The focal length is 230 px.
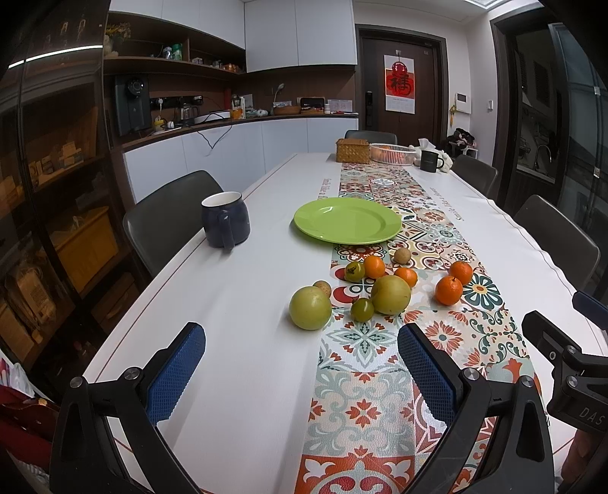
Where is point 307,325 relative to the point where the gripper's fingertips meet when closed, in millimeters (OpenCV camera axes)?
(6, 38, 119)

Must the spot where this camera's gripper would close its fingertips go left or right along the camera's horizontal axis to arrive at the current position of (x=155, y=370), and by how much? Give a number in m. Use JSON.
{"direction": "left", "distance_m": 0.054}

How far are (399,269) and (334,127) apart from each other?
6.434 ft

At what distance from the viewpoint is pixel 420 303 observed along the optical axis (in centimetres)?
28.5

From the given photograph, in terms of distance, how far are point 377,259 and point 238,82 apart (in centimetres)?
259.2

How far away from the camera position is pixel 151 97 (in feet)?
3.463

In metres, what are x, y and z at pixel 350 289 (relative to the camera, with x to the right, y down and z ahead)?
(0.068, 0.043, 0.320)

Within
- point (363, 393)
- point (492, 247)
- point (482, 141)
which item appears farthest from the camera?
point (482, 141)

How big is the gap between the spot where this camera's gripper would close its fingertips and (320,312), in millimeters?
122

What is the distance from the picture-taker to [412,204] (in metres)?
0.579

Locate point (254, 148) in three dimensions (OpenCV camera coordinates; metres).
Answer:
(-0.408, -0.948, 1.822)

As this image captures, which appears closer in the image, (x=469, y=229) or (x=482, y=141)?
(x=469, y=229)

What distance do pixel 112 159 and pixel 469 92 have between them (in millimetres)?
2969

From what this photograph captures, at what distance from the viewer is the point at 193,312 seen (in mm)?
291

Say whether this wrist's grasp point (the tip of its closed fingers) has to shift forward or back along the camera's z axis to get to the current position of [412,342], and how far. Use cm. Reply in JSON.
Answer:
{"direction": "back", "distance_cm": 3.8}

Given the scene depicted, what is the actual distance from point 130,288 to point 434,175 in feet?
5.165

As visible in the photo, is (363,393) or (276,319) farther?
(276,319)

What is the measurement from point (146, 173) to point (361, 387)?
1.068 metres

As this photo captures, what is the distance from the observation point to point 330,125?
6.065 ft

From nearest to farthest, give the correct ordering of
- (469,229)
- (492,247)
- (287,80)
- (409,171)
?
1. (492,247)
2. (469,229)
3. (409,171)
4. (287,80)

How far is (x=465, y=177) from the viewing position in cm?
86.1

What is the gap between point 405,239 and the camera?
0.425m

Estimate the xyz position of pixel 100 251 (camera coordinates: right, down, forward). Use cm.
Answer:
(-89.5, -3.0, 75.5)

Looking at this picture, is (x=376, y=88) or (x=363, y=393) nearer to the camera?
(x=363, y=393)

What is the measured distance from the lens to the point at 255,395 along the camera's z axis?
0.198 metres

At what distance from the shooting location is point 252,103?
6.745ft

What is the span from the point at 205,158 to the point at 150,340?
123.8 centimetres
